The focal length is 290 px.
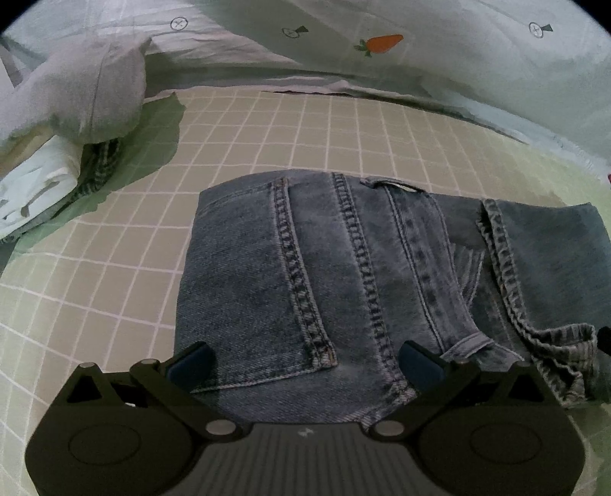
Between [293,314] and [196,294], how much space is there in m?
0.061

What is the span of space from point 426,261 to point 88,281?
274mm

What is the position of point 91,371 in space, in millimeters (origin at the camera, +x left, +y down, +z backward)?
(72, 32, -79)

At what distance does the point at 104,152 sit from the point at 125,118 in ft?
0.238

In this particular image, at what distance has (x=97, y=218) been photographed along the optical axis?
0.252 metres

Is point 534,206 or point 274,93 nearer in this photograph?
point 534,206

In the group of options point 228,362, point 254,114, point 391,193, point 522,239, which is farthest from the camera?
point 254,114

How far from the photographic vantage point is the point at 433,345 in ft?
0.489

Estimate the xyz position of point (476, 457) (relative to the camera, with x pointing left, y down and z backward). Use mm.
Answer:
(-38, 38, -44)

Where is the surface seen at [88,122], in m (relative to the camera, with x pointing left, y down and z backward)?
(0.205, -0.156, -0.197)

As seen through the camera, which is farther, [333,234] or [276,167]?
[276,167]

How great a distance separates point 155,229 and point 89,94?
0.558ft

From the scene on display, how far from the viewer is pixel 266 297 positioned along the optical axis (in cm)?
15.2

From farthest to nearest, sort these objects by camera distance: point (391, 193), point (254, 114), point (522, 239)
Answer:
point (254, 114), point (522, 239), point (391, 193)

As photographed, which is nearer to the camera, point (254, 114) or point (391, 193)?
point (391, 193)

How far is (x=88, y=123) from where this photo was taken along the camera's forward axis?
19.7 cm

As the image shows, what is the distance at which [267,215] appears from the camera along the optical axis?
17.2 cm

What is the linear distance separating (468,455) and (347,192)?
6.54 inches

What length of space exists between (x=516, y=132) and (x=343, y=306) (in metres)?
0.517

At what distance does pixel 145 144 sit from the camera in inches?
12.55

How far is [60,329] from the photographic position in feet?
0.620

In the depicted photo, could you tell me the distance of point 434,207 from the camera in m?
0.183

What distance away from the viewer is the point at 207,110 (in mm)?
359
